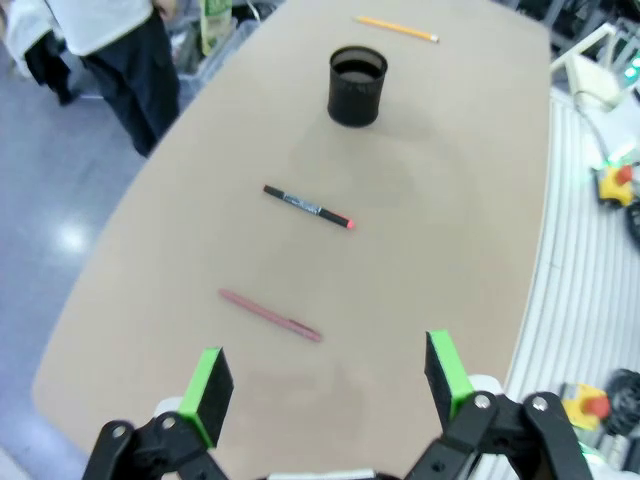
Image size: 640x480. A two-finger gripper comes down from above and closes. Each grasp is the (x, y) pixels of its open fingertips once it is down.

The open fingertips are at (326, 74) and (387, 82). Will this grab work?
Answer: Yes

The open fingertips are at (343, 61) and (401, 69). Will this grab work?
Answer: No

